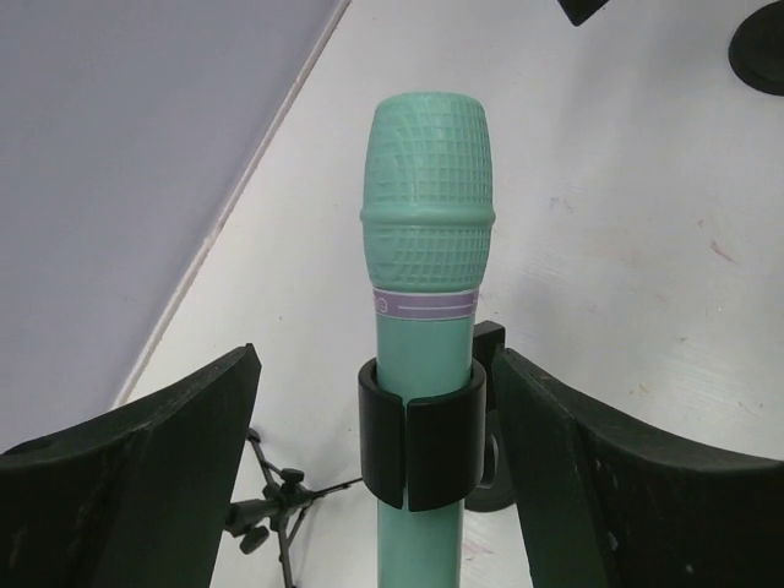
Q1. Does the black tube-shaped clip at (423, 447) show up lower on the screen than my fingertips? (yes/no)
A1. Yes.

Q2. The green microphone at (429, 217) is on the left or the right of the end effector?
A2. Right.

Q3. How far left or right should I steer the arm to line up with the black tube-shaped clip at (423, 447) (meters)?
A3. 0.015 meters to the right.

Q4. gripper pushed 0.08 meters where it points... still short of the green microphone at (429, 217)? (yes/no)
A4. No.

